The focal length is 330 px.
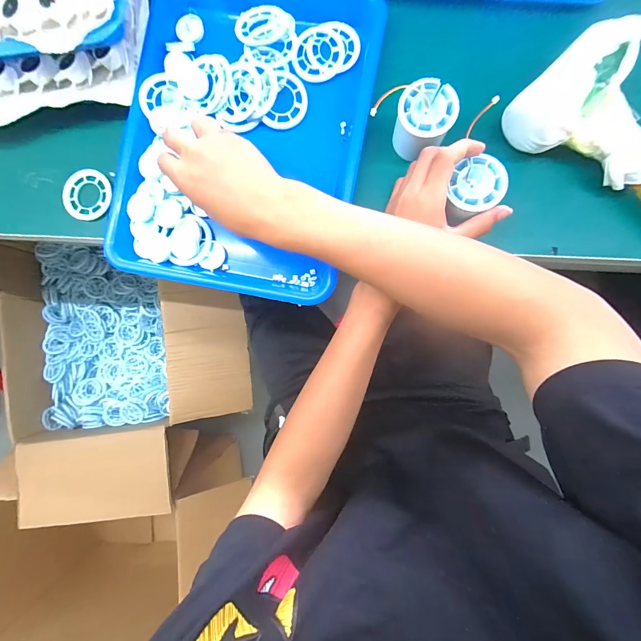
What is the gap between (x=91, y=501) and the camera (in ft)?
2.311

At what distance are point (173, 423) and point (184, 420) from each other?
0.91 inches

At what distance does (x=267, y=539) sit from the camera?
0.277m

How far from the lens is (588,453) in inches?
7.03

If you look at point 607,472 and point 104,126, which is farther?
point 104,126

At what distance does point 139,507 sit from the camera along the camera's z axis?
0.684 meters

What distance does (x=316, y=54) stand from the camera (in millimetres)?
359

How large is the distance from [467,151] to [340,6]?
0.231 meters

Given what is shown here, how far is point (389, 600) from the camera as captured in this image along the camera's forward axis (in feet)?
0.687

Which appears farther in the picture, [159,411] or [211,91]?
[159,411]

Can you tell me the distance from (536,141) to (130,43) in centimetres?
43.3

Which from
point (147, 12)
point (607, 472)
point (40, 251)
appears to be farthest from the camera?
point (40, 251)

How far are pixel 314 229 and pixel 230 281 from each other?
0.145 m

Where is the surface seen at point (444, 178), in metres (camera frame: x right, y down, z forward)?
(0.110, -0.126, 0.288)

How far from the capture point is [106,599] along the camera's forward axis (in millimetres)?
959

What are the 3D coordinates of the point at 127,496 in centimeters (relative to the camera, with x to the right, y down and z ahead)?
(-41.0, 37.4, 69.2)

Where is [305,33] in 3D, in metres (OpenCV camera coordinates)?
(-0.017, -0.316, 0.358)

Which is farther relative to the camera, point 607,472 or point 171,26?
point 171,26

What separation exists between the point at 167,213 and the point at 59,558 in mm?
1093

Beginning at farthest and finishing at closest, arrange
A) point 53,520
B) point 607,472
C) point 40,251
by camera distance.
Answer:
point 40,251, point 53,520, point 607,472

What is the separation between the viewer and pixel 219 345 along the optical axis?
2.398ft

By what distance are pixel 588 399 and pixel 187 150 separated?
1.114 feet

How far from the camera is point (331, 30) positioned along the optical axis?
35.8cm
